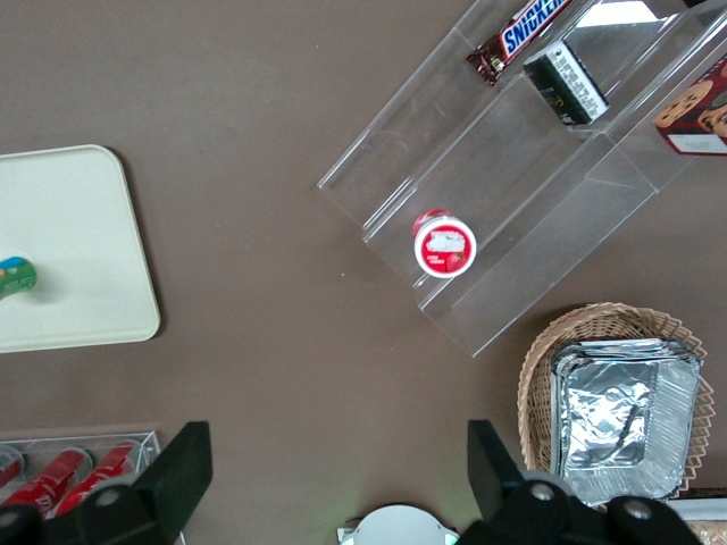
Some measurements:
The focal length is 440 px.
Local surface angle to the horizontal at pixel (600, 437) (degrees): 8
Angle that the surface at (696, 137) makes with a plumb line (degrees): 0
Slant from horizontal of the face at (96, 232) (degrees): 0
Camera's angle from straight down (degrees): 16
